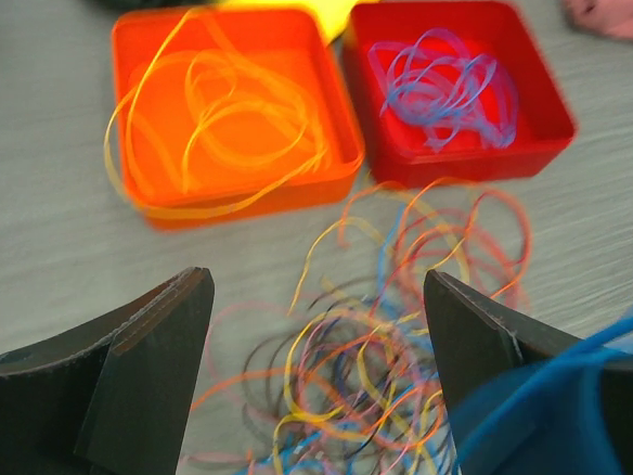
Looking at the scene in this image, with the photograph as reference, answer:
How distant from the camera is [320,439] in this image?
11.86 inches

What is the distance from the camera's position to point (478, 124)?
1.392ft

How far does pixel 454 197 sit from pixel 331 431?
232mm

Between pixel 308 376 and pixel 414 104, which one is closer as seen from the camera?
pixel 308 376

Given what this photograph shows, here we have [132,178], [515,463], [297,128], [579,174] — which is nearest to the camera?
[515,463]

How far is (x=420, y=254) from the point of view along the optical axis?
1.216ft

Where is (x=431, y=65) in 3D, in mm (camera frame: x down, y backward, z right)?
(-187, -455, 125)

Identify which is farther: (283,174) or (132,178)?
(283,174)

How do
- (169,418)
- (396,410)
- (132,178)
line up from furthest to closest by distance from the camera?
(132,178)
(396,410)
(169,418)

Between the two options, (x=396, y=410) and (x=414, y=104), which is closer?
(x=396, y=410)

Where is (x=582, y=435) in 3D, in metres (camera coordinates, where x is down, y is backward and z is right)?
(0.029, -0.061, 0.039)

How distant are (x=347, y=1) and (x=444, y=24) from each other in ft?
0.357

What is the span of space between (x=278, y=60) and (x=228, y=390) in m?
0.319

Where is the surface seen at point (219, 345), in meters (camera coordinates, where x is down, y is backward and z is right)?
(0.081, -0.323, -0.073)

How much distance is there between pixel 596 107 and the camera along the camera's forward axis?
1.535 ft

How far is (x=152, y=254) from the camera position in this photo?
0.345 m

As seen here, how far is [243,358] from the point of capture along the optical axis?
322 mm

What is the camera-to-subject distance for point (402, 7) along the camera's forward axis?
0.419 meters

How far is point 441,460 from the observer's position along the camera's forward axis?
0.308m

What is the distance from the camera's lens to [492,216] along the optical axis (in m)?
0.395

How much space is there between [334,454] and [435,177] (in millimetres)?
241

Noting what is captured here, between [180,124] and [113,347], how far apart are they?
344mm

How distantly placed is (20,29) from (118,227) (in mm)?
242
